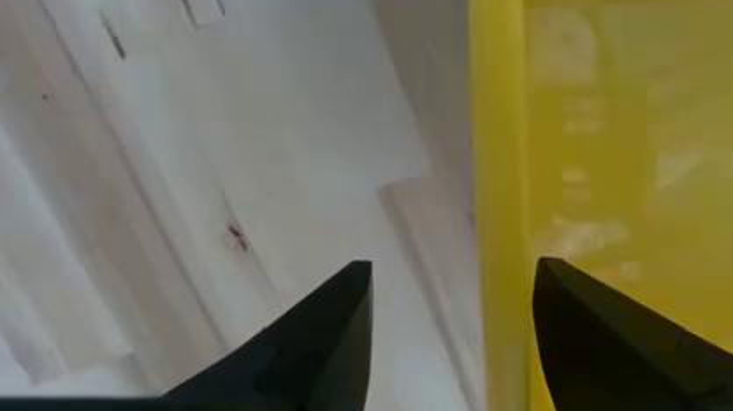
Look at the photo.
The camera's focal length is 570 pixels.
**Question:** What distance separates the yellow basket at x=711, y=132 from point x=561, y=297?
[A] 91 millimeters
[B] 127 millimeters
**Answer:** A

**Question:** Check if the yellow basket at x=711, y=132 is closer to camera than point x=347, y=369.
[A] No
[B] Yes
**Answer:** A

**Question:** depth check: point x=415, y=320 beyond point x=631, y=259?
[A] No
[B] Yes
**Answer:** B

